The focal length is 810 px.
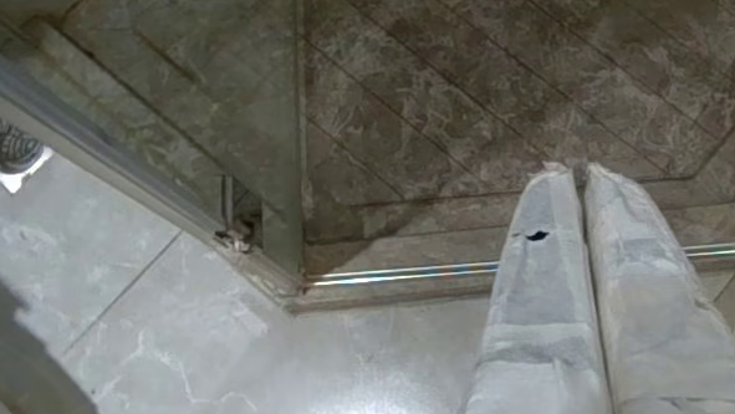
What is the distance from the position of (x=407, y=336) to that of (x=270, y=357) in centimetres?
17.6

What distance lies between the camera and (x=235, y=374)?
106.9 cm

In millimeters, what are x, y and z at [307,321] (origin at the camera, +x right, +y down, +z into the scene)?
(-73, 150, 1071)

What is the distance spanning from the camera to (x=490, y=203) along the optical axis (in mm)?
1051

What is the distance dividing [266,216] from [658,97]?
21.45 inches

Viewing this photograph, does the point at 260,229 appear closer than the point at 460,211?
Yes

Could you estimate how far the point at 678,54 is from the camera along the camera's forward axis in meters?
1.063

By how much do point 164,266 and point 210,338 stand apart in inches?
4.64

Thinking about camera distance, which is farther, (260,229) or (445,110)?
(445,110)

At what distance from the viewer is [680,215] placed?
94.4 cm

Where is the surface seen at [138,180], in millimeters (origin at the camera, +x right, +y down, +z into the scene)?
(-154, -16, 595)

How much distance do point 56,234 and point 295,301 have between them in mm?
355

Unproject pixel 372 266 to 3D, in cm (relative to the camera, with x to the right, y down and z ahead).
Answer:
(0.9, 7.8, 103.8)

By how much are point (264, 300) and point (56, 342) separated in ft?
0.888

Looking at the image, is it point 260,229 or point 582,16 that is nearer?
point 260,229

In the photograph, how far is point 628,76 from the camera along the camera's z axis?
1065mm

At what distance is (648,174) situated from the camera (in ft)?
3.188

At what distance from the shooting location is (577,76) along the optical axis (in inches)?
42.43

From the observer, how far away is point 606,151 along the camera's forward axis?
100.4cm

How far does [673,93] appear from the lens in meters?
1.048

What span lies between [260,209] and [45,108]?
0.365 m
